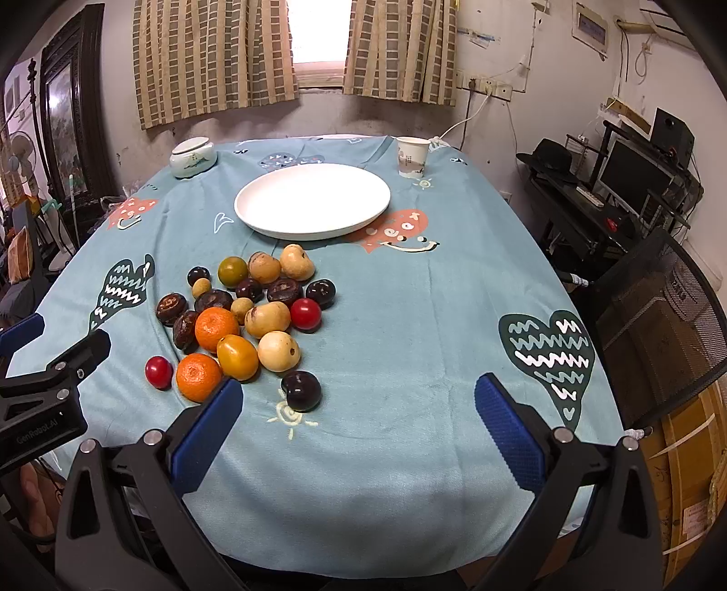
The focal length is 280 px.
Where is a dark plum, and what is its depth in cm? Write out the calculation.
Pixel: (301, 391)
Endpoints: (285, 397), (320, 383)
Size in pixels = √((320 − 285)² + (397 − 383)²) = 38 px
Real size ≈ 3.1 cm
Depth = focal length × real size / size in pixels = 280 × 3.1 / 38 = 22.8 cm
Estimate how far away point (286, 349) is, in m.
0.232
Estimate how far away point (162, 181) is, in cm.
57.0
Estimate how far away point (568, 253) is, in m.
0.943
